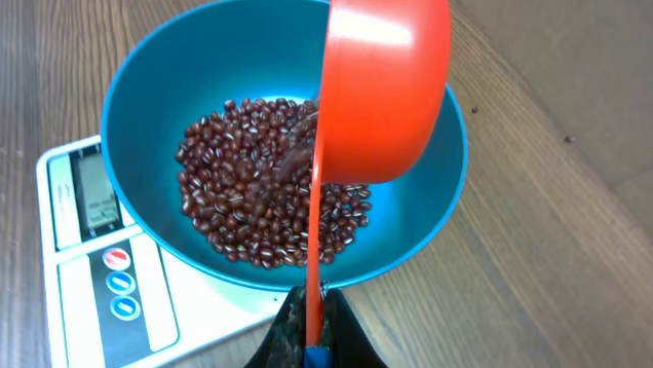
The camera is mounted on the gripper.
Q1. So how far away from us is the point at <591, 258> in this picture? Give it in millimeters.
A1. 269

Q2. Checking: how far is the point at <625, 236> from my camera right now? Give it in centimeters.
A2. 28.6

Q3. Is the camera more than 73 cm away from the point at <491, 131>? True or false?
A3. false

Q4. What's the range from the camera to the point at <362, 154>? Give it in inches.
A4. 3.1

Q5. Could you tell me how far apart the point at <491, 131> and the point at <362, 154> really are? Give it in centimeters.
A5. 28.4

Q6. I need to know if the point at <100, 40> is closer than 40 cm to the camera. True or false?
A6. true

